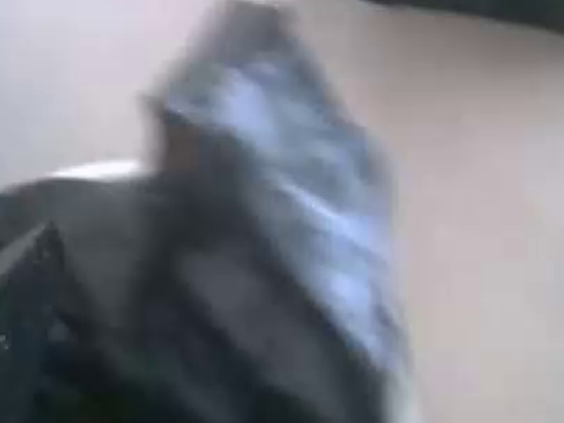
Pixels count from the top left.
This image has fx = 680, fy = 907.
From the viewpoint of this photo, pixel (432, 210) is five hundred seventy-four millimetres away.
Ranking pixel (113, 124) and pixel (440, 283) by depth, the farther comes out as pixel (113, 124).
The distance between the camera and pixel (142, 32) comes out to six hundred eighty-five millimetres.
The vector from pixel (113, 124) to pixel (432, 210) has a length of three hundred seventy-two millimetres.
